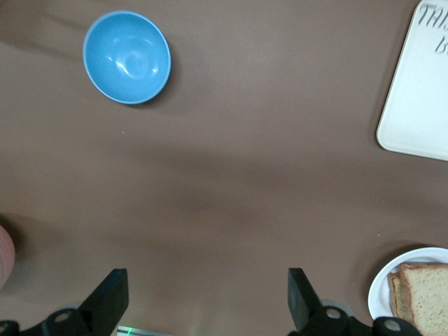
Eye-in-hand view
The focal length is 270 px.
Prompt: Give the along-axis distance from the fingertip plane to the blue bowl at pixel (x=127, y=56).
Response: 30.8 centimeters

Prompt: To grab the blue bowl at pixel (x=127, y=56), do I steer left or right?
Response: Left

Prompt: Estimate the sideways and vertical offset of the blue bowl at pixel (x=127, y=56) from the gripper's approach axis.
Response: 15.7 centimeters left, then 22.8 centimeters up

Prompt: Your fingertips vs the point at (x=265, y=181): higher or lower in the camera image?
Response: Lower

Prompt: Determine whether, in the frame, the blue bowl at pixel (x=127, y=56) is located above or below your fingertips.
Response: Above

